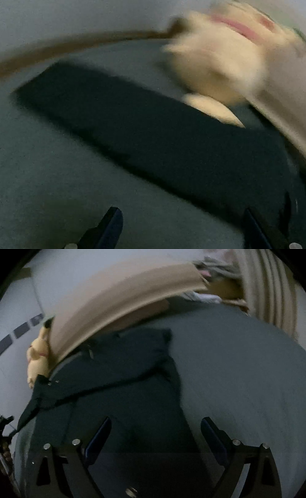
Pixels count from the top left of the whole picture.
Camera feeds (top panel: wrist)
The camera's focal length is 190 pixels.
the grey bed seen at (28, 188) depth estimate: 14.4 cm
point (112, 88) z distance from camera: 26.5 cm
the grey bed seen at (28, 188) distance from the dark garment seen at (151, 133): 15.7 cm
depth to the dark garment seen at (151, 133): 23.8 cm
